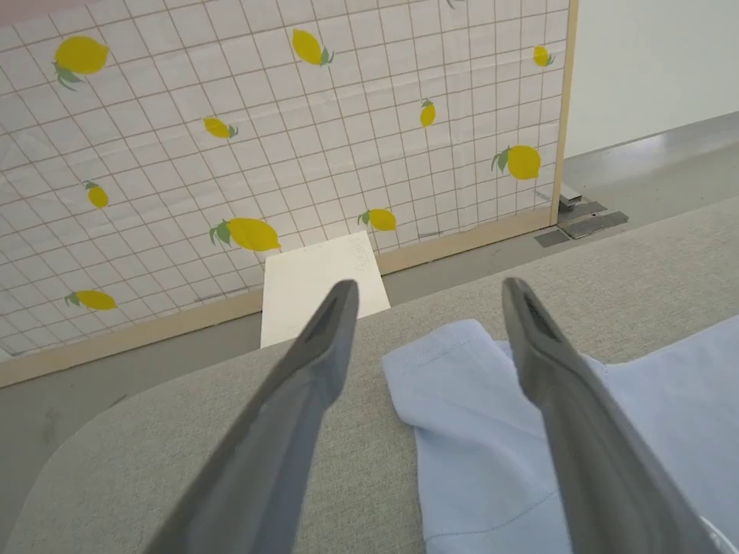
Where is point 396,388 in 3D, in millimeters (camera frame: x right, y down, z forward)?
(20, 79, 269)

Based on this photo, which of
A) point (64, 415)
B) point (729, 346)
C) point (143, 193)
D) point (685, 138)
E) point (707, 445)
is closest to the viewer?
point (707, 445)

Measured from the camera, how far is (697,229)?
31.8cm

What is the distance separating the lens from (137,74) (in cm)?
57.8

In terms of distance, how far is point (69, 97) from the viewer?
0.583 meters

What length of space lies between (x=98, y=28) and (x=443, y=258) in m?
0.748

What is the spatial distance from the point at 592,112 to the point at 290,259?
0.860 metres

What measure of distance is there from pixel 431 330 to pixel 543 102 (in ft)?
2.104

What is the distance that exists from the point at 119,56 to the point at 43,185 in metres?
0.260

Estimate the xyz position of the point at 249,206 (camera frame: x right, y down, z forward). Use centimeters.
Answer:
(-22.7, -13.6, 74.5)

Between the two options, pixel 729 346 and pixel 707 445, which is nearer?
pixel 707 445

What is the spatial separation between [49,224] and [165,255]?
18.4 cm

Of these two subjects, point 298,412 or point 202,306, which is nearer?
point 298,412

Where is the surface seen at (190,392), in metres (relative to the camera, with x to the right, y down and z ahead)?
(-0.147, 0.095, 0.331)

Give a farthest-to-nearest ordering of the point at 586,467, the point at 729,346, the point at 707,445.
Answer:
the point at 729,346 > the point at 707,445 > the point at 586,467

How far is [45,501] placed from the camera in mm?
298

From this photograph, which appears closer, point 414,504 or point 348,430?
point 414,504

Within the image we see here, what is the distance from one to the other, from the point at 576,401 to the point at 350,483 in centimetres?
19.6

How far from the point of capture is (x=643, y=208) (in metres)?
0.902

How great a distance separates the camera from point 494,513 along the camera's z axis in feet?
0.638

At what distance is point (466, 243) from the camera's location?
90.1 centimetres

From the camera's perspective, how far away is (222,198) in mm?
725

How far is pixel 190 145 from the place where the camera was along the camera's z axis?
656 mm
